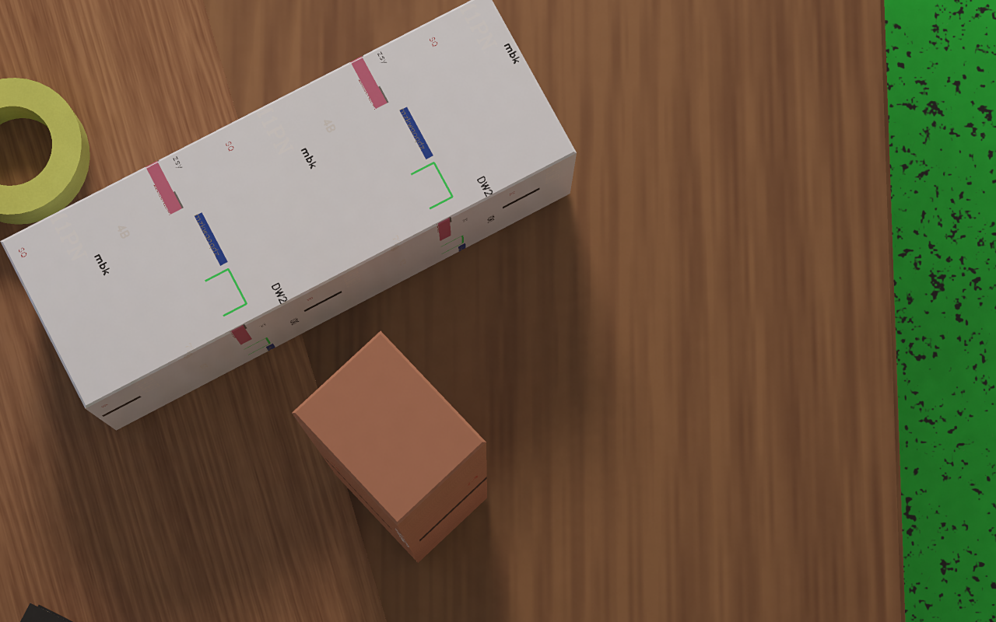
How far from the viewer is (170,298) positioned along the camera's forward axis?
2.708 feet

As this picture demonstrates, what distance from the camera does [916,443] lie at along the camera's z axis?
5.412ft

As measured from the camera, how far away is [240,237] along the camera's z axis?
0.829 m

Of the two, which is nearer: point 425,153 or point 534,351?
point 425,153

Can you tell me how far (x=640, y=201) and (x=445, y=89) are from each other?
0.108 metres

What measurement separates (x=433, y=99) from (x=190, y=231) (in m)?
0.101

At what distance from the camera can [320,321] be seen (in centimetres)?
89.1

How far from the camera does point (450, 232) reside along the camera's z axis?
2.806 ft

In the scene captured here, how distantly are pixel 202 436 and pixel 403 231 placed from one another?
0.126 m

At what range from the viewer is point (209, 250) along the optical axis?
829mm

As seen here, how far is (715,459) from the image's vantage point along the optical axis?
888mm

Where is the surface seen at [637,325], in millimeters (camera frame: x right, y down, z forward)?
(55, 6, 896)

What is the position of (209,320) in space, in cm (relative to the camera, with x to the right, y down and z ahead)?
(-10.4, 0.4, 82.4)

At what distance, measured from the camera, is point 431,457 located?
68.6cm

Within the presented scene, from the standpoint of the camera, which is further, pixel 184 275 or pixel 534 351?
pixel 534 351

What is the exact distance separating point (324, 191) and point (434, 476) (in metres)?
0.180
